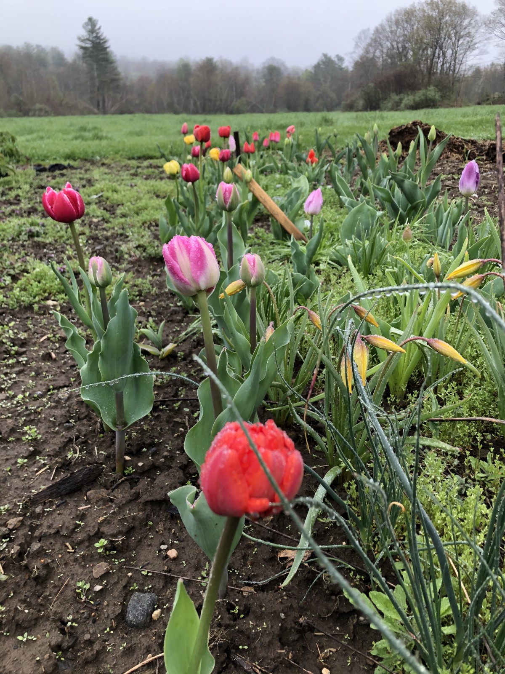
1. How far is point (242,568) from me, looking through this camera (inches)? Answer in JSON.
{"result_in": 24.0}
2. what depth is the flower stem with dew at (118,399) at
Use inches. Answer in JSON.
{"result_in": 27.2}
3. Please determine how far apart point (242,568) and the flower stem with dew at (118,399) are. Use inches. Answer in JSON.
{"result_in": 9.3}
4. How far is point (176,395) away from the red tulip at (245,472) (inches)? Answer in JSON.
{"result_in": 21.7}
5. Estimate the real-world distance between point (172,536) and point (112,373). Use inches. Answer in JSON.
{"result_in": 7.6}
